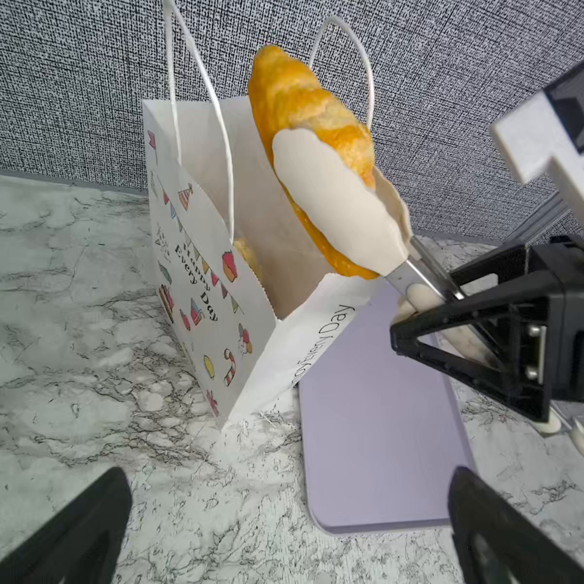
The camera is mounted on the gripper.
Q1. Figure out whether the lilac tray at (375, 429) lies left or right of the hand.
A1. The lilac tray at (375, 429) lies to the gripper's right.

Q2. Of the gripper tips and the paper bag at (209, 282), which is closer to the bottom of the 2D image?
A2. The gripper tips are closer to the bottom edge than the paper bag at (209, 282).

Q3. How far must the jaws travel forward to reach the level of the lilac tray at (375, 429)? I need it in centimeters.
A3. Measured along the approach axis, the fingertips are short of the lilac tray at (375, 429) by 28.0 cm.

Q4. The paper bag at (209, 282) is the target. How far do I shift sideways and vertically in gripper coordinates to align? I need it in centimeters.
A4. The alignment correction needed for the paper bag at (209, 282) in the end effector's frame is 6.2 cm left and 2.5 cm down.

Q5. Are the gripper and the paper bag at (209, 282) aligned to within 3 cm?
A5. no

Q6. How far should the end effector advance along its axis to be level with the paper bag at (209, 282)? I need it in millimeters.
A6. The axial distance from the jaws to the paper bag at (209, 282) is 193 mm.

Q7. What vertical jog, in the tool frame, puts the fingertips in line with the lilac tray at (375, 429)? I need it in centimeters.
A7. For the arm to point straight at the lilac tray at (375, 429), its up/down shift in the gripper's frame is 28.1 cm down.

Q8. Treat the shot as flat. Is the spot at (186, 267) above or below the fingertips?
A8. In the shot, the spot at (186, 267) is above the fingertips.

